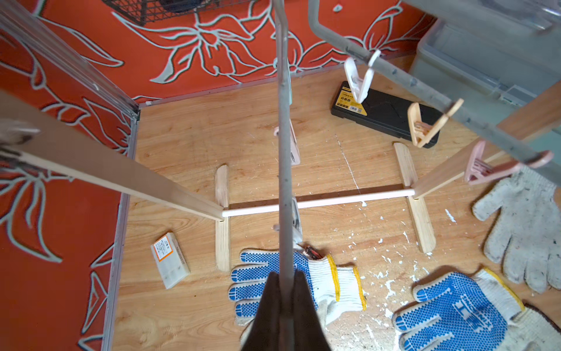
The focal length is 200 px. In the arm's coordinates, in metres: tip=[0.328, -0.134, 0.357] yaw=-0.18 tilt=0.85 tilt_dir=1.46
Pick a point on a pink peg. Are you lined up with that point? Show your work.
Pink peg: at (485, 170)
Going straight down, the gripper lands at: (297, 259)
Error right in the image ~ 0.205 m
Error up in the image ~ 0.086 m
Image right, in the arm's axes = (cos(yaw), sin(yaw)) = (cos(-0.18), sin(-0.18)) = (0.984, -0.179)
Image up, in the arm's axes = (-sin(yaw), cos(yaw)) = (0.179, 0.984)
Move = error right * image right + error up * image up = 0.205 * (0.984, -0.179) + 0.086 * (0.179, 0.984) = (0.217, 0.048) m
Goal = tip + move = (0.328, -0.134) + (0.217, 0.048) = (0.545, -0.086) m
Distance to move = sqrt(0.217**2 + 0.048**2) = 0.222 m
Lined up (within 0.02 m)? 0.222 >= 0.02, so no
